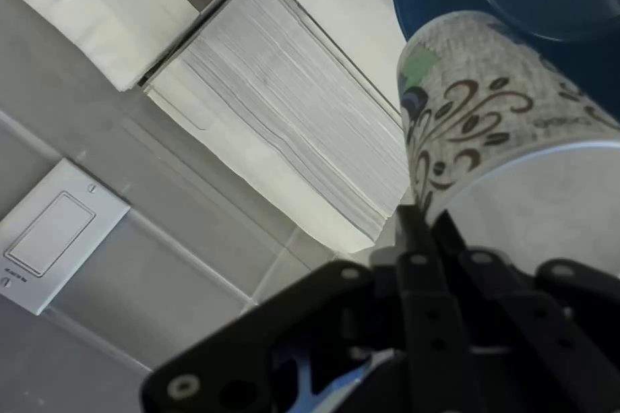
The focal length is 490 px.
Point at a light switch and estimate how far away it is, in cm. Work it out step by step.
Location: (25, 260)
Edge pixels: (12, 209), (79, 267)
Size in pixels = sqrt((79 - 12)**2 + (267 - 209)**2) = 89 px
Physical size ~ 7.1 cm
Distance from the camera = focal length * physical size / size in pixels = 490 * 7.1 / 89 = 39.1 cm
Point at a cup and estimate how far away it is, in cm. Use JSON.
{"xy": [552, 188], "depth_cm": 19.0}
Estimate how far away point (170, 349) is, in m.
0.470
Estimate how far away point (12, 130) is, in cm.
43.0
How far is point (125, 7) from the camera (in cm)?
40.2
